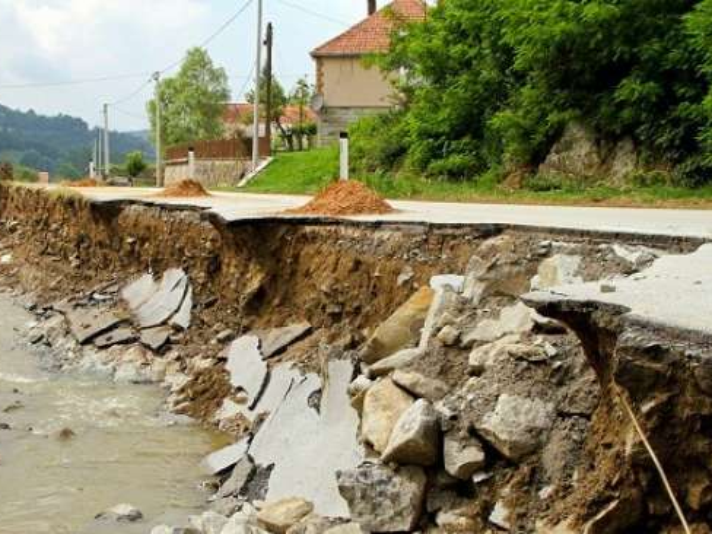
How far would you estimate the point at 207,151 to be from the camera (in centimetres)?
3703

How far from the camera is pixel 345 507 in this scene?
4.86 m

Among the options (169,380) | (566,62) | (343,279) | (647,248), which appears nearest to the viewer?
(647,248)

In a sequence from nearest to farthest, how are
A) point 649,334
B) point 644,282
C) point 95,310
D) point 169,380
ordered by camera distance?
point 649,334 < point 644,282 < point 169,380 < point 95,310

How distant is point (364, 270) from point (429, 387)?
2.98m

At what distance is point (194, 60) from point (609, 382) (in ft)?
194

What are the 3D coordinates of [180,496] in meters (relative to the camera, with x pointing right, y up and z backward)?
(-1.40, -1.83, -6.23)

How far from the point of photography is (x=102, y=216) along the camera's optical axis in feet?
50.7

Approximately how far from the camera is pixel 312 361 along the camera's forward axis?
7.62 m

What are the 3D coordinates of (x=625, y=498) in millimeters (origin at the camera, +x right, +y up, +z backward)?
(1116, -961, -3355)

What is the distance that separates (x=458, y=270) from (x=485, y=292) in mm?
1015

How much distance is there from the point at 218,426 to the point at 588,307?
505 cm

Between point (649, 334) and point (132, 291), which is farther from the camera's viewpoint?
point (132, 291)

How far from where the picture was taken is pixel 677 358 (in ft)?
10.3

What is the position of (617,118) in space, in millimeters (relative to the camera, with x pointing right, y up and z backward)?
(4608, 2612, -14223)

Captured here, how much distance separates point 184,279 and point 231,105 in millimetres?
60753

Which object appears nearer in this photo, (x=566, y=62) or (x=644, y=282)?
(x=644, y=282)

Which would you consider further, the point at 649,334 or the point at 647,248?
the point at 647,248

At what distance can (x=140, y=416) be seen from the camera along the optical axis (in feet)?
27.6

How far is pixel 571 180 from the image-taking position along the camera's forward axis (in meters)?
14.7

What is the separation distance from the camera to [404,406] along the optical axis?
5.00 metres

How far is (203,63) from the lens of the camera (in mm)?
58916

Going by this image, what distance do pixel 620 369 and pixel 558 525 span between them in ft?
2.81
